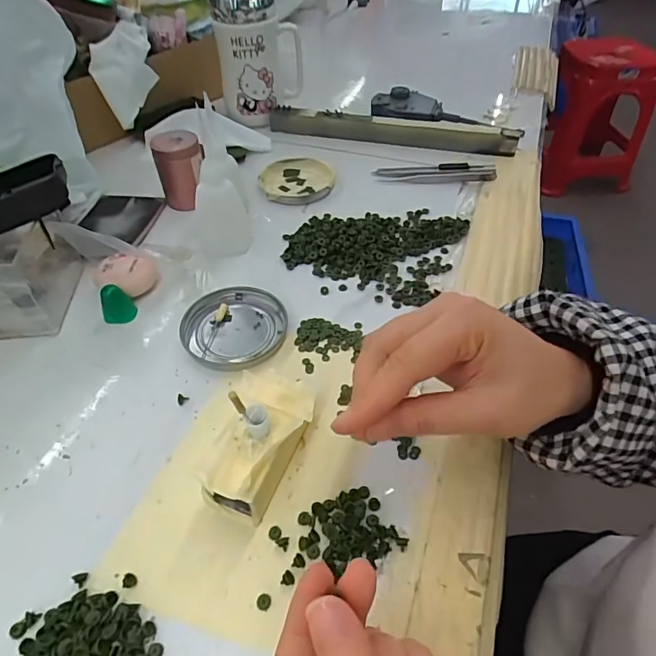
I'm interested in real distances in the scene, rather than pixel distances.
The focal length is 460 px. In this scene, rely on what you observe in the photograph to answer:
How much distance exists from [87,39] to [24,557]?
557mm

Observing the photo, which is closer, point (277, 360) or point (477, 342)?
point (477, 342)

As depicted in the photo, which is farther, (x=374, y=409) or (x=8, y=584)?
(x=8, y=584)

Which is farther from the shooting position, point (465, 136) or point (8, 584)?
point (465, 136)

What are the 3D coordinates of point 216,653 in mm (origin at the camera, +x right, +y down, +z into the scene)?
(-53, 154, 220)

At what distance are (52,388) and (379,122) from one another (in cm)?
44.7

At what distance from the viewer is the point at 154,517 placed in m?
0.264

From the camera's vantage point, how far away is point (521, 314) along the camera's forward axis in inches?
10.82

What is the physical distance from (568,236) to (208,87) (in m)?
0.870

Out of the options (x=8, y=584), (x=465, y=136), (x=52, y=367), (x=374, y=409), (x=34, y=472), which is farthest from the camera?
(x=465, y=136)

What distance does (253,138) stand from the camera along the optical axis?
0.569 metres

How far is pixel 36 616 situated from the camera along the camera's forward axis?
0.755 ft

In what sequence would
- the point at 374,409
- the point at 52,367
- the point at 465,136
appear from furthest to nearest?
the point at 465,136, the point at 52,367, the point at 374,409

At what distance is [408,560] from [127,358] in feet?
0.776

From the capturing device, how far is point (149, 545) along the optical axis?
25.4 centimetres

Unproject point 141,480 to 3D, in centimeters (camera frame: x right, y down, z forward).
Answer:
(-11.2, 9.2, 28.0)

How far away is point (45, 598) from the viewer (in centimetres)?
23.6

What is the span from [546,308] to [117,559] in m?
0.273

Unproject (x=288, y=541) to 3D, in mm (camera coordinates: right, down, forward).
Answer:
(-21, 116, 253)

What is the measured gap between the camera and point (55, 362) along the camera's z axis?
342 mm

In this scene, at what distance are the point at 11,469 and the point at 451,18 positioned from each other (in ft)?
3.320

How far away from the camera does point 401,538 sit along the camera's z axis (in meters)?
0.253

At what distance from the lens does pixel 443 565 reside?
245 millimetres
